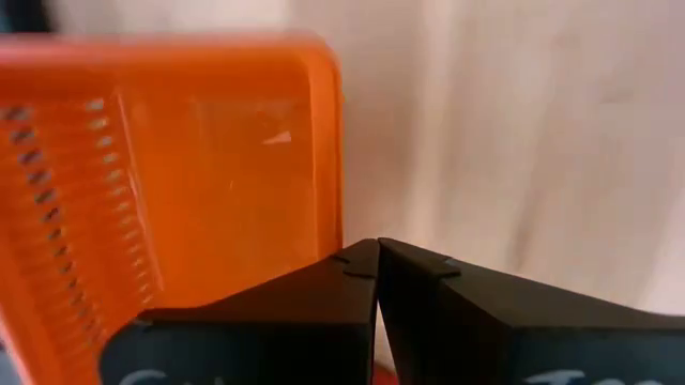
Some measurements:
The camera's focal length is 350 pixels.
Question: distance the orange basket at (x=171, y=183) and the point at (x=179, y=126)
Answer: 28 millimeters

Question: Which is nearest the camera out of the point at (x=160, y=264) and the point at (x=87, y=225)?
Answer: The point at (x=87, y=225), it seems.

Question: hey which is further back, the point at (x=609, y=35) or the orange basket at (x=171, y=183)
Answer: The orange basket at (x=171, y=183) is farther.

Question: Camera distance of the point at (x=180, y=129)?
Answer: Roughly 153 millimeters from the viewpoint.

